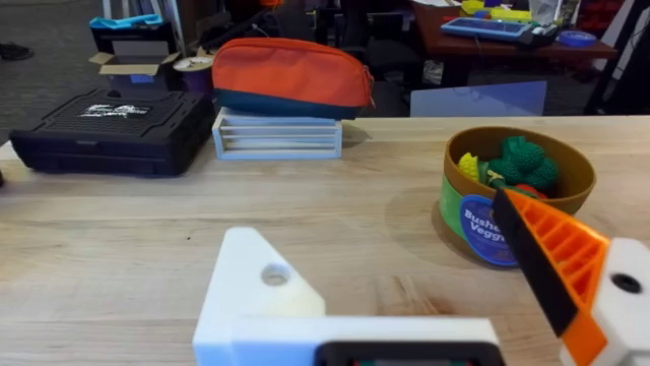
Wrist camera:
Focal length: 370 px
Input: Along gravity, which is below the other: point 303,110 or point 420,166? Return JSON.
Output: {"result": "point 420,166"}
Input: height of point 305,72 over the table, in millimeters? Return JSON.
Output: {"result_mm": 114}
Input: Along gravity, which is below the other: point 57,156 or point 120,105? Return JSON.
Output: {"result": "point 57,156"}
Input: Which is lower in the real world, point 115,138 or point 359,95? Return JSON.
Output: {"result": "point 115,138"}
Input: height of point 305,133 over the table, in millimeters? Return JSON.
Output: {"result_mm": 37}
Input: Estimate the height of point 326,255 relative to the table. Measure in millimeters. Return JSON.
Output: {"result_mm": 0}
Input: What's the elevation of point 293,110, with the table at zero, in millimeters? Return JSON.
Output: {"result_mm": 67}
